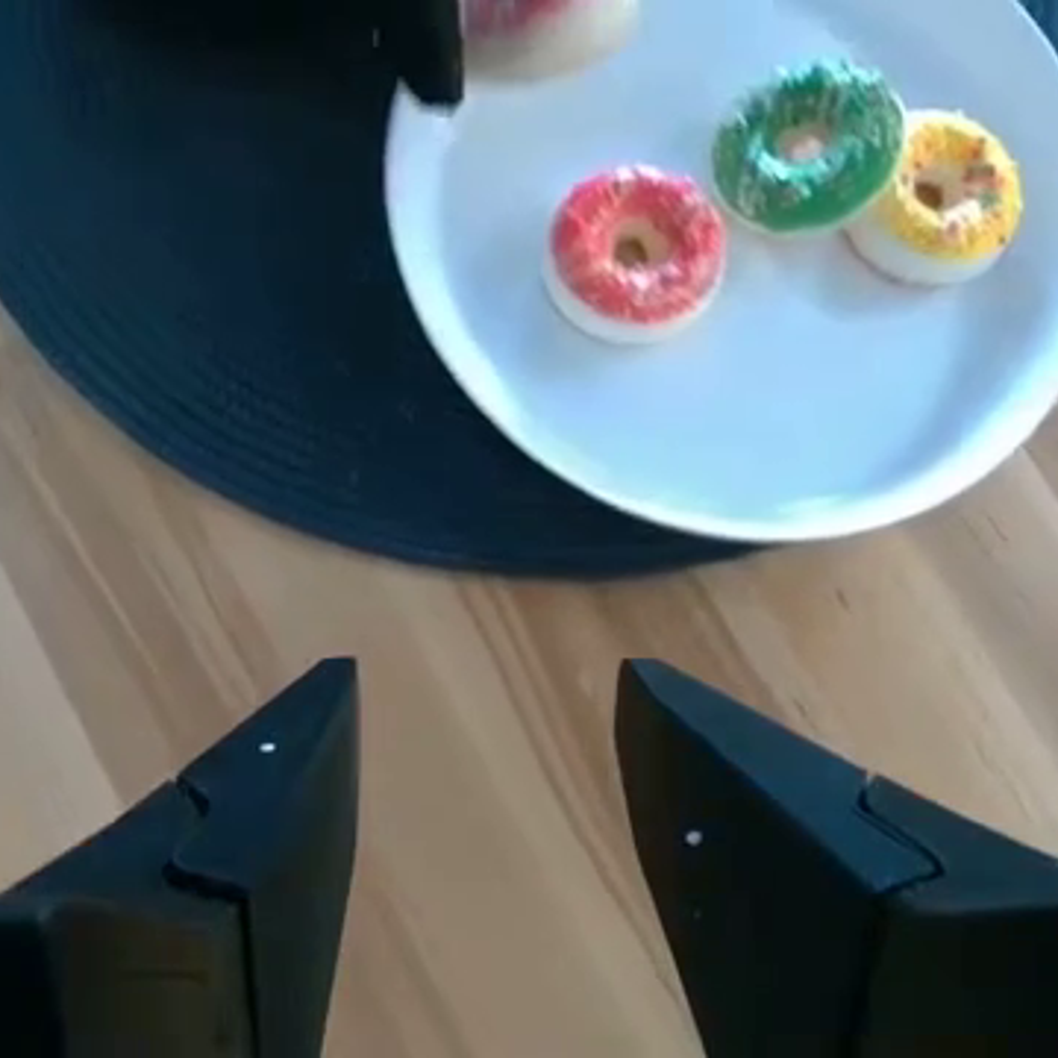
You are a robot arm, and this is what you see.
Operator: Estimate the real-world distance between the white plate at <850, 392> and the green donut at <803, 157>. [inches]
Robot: Best guess: 2.5in.
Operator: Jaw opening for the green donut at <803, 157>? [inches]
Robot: Looks like 2.0in.
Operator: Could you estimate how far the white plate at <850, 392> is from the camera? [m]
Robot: Approximately 0.263m.
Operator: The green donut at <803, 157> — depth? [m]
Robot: 0.251m or so.
